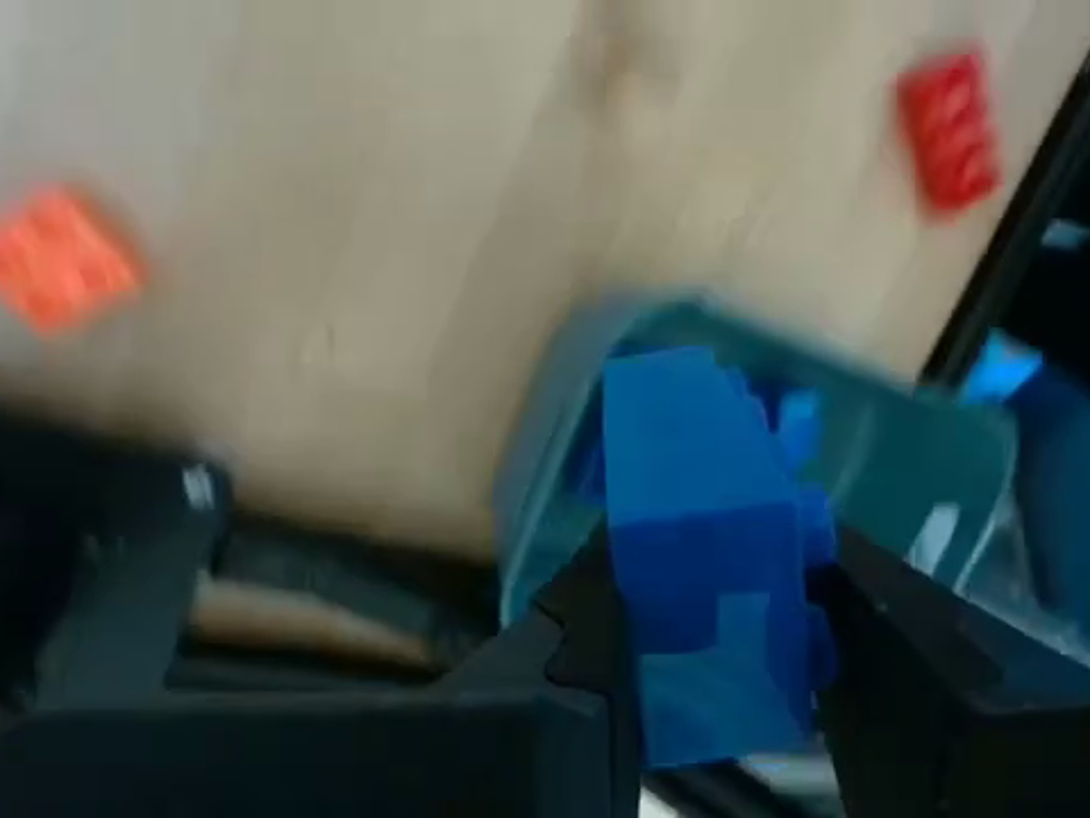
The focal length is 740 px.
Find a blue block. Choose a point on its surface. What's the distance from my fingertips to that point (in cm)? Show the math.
Where the fingertips would meet: at (716, 545), depth ≈ 11.0 cm
Blue block: at (698, 535), depth ≈ 7.8 cm
Forward = object depth - fingertip depth = 7.8 - 11.0 = -3.2 cm
Right of the fingertips ≈ -0.5 cm
Down from the fingertips ≈ -0.7 cm
Total distance = √(forward² + right² + down²) = √((-3.2)² + (-0.5)² + (-0.7)²) = 3.3 cm
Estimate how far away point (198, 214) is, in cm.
24.4
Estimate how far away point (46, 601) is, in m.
0.238
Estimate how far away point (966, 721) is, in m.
0.054
